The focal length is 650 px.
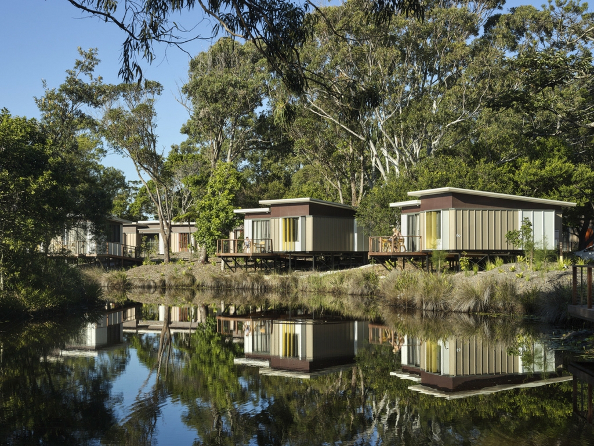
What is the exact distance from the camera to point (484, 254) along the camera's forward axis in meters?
24.9

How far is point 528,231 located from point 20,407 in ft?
67.5

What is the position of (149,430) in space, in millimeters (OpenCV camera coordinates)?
(-1655, 2328, 7285)

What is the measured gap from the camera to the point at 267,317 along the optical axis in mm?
18719

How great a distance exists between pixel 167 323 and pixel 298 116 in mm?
19296

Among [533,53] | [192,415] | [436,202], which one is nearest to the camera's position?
[192,415]

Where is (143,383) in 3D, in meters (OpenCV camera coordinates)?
(-2.31, 2.41, 9.73)

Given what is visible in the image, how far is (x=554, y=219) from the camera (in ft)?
83.6

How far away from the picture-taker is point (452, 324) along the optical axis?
52.5 ft

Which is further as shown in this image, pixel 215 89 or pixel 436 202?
pixel 215 89

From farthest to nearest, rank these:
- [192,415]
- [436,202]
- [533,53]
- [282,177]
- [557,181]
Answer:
[282,177] > [557,181] > [436,202] > [533,53] > [192,415]

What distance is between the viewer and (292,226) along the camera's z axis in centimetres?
3073

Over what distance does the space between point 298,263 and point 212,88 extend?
405 inches

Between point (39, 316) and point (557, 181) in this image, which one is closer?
point (39, 316)

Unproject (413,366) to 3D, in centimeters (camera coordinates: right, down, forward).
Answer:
(202, 248, 1123)

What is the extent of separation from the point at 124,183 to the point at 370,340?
40.7 m

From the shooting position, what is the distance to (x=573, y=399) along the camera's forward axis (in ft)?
27.9

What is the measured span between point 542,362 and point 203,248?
24379mm

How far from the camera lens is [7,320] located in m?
16.3

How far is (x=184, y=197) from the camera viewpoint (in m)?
43.6

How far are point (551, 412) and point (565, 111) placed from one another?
36.8ft

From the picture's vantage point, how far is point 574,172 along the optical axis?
102 ft

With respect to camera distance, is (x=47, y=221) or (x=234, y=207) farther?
(x=234, y=207)
